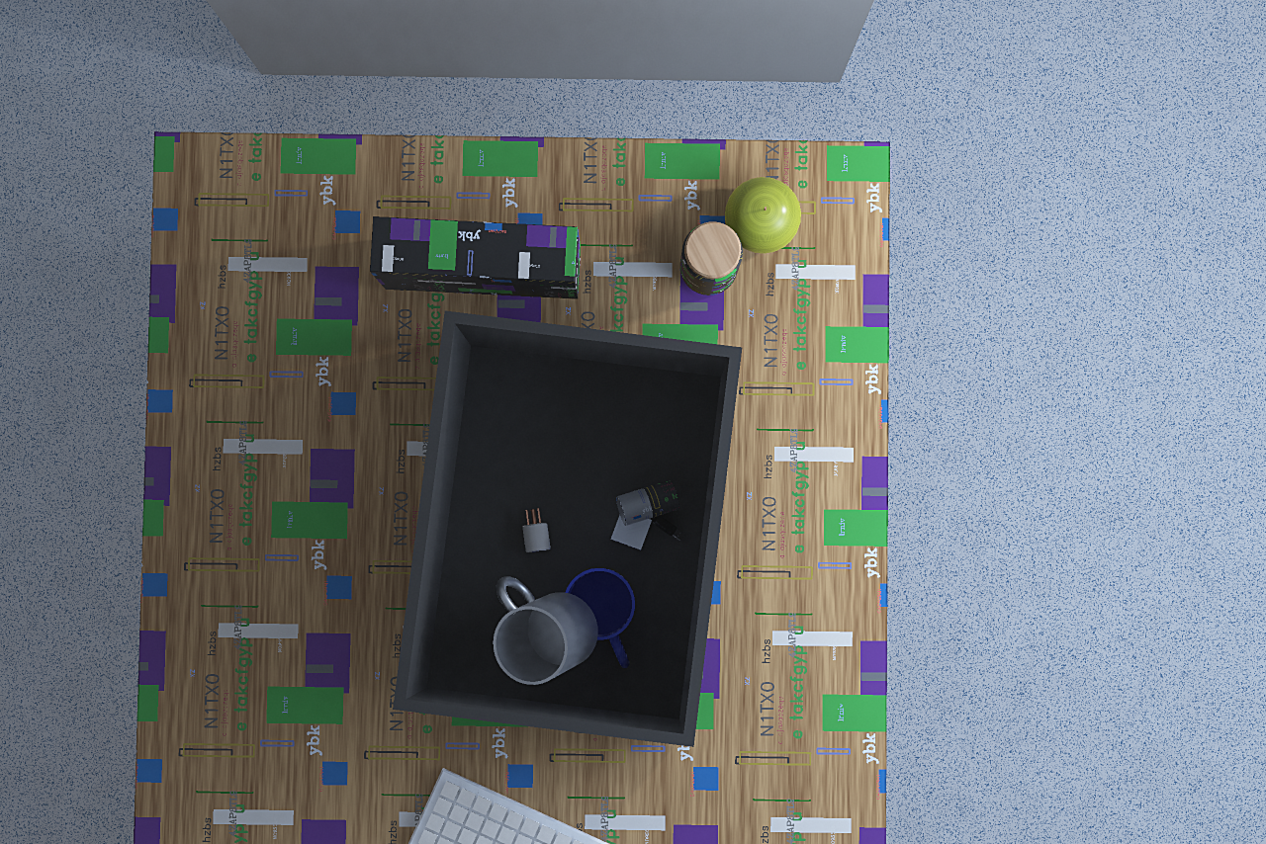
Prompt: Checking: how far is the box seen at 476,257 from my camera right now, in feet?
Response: About 7.4 feet.

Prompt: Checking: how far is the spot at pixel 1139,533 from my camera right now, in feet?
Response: About 10.2 feet.

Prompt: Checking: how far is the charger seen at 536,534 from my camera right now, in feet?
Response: About 7.7 feet.

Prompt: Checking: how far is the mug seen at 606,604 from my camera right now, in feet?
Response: About 7.8 feet.

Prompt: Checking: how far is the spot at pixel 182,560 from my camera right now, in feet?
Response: About 7.8 feet.

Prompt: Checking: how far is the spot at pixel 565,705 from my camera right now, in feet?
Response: About 7.8 feet.

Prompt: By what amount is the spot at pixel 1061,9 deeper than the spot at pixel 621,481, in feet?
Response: About 2.5 feet.

